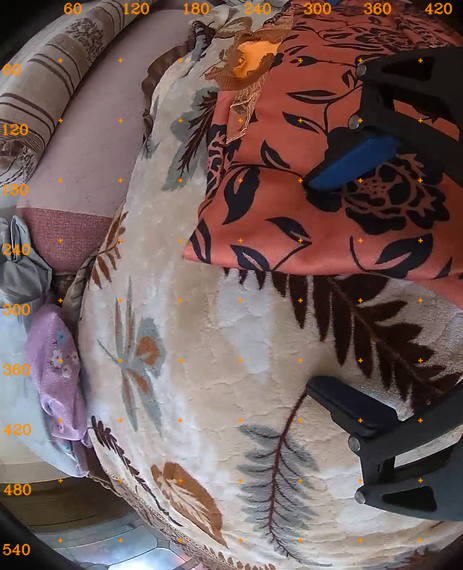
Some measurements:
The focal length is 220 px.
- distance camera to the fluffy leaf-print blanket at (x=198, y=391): 5.6 in
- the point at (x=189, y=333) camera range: 5.9 in
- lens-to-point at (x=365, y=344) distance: 3.7 in
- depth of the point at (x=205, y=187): 6.4 in
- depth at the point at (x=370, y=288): 3.8 in
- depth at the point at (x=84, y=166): 9.3 in
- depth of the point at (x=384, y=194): 3.2 in
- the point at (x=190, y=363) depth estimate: 5.8 in
